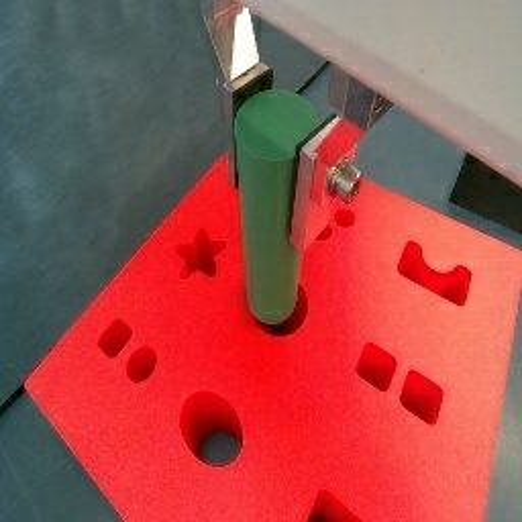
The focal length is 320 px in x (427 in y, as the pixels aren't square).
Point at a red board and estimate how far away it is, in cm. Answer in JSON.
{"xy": [384, 402], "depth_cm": 16.7}
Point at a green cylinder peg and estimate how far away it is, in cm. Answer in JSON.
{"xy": [270, 127], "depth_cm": 12.3}
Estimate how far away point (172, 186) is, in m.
0.316
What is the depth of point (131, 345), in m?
0.197
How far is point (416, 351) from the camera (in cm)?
18.0
